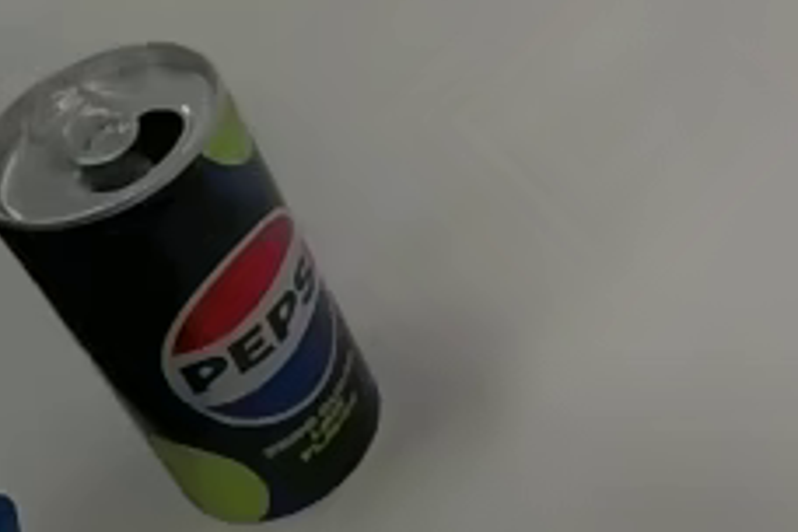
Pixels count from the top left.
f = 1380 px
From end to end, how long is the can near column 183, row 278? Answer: 0.111 metres
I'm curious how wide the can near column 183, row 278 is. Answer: 0.049 metres
